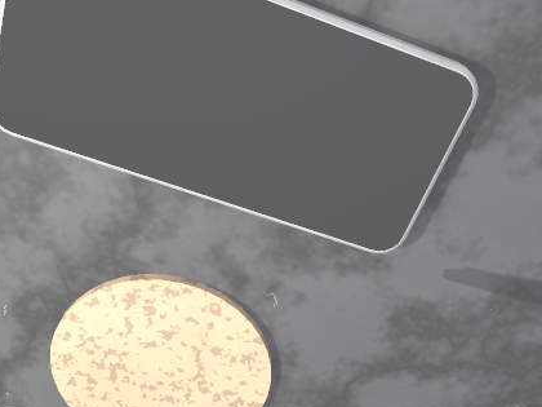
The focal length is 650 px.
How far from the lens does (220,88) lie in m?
0.213

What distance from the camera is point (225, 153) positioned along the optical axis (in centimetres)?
22.3

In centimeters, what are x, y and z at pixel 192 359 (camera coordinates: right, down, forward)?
(-3.2, 6.4, 26.8)

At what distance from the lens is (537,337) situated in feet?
0.862

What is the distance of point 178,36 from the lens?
206mm

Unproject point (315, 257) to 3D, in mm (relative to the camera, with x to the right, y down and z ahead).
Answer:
(17, 21, 249)

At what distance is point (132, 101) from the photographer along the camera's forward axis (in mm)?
216

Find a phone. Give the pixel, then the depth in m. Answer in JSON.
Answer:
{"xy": [218, 85], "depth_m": 0.212}

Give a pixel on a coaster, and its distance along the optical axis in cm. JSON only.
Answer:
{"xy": [160, 362], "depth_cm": 27.0}

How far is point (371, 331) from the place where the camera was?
0.264m

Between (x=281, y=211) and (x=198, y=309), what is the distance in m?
0.057

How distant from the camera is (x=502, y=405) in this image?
0.279 meters

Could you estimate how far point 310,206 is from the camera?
0.756 feet
